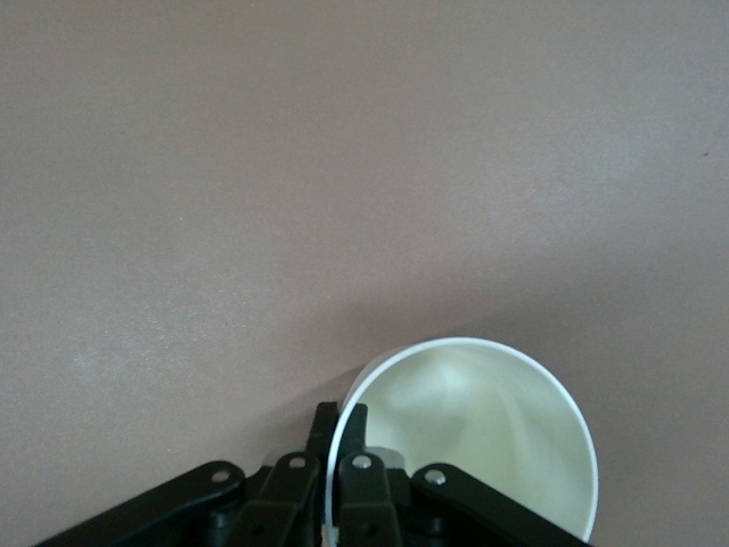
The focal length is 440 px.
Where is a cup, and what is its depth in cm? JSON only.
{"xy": [469, 403], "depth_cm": 19.2}
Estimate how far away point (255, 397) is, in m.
0.211
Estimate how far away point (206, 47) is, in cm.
22.8
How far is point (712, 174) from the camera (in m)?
0.243
